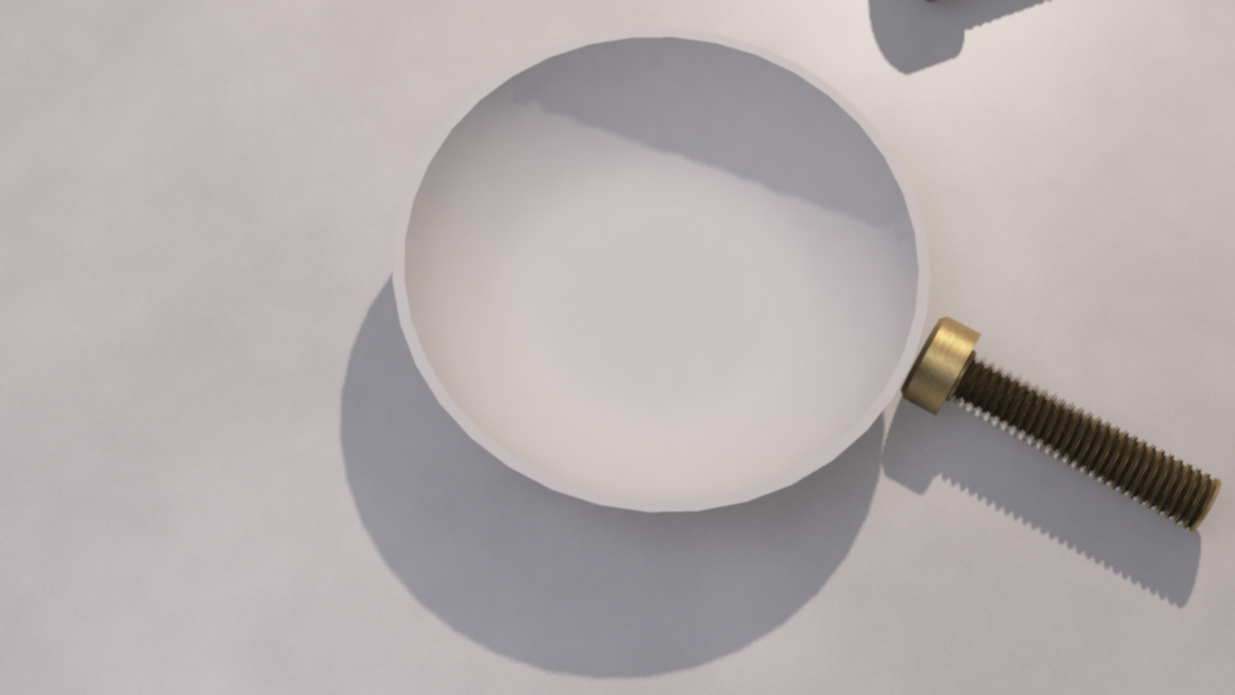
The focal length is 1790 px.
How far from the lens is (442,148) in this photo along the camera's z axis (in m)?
0.48

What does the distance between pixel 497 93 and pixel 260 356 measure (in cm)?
9.6

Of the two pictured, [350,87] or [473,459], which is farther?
[350,87]

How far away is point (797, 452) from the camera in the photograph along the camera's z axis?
456 mm

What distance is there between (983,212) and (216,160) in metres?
0.22

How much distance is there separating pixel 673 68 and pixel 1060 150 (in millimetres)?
116

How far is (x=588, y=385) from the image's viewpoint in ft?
1.57

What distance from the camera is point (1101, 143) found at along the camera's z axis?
1.699 feet

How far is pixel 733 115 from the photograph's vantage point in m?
0.50

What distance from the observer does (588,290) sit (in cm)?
49.1

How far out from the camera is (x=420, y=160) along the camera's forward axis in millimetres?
475

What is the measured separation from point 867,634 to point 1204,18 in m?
0.22

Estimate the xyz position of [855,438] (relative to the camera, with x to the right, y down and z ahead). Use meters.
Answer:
(0.059, 0.023, 0.447)

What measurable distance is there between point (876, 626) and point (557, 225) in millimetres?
140

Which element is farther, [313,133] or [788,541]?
[313,133]

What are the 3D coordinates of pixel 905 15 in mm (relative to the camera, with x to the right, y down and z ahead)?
(86, -99, 533)

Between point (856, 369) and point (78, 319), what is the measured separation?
0.692 feet

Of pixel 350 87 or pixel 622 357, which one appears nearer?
pixel 622 357

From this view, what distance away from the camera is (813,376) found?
0.48 meters

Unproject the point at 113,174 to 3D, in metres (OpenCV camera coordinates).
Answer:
(-0.143, -0.049, 0.506)

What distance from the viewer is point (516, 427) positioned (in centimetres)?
46.2
